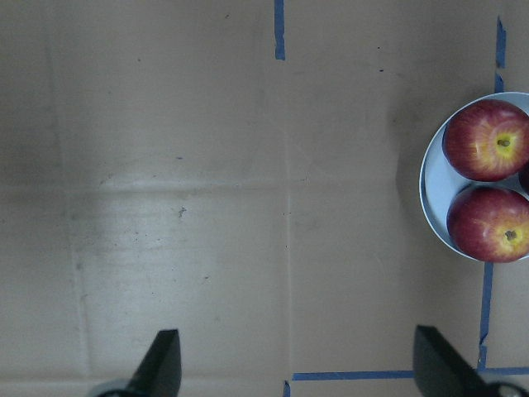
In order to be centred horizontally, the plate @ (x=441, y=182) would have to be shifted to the left.
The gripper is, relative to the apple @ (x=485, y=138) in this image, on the left.
